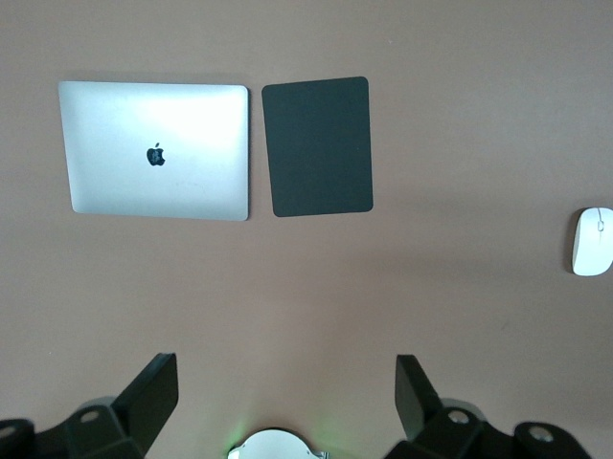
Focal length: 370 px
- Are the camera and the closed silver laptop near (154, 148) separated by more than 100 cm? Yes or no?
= No
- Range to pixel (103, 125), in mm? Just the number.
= 592
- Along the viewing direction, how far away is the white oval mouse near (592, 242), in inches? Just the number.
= 23
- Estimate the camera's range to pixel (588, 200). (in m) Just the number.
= 0.59
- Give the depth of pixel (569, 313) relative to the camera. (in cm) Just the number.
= 63
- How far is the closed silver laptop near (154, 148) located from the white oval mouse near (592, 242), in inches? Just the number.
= 28
